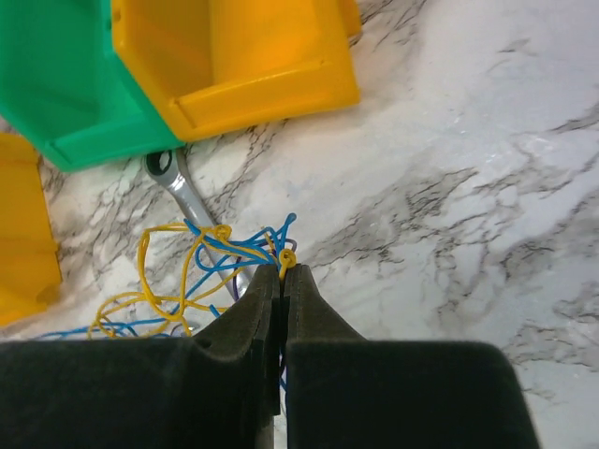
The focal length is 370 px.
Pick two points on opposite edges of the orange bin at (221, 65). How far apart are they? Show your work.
Physical size ~ 12.4 cm
Edges: (129, 70), (352, 70)
Size in pixels = 352 - 129 = 223 px
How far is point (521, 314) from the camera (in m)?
0.19
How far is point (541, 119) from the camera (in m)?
0.18
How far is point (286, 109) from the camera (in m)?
0.21
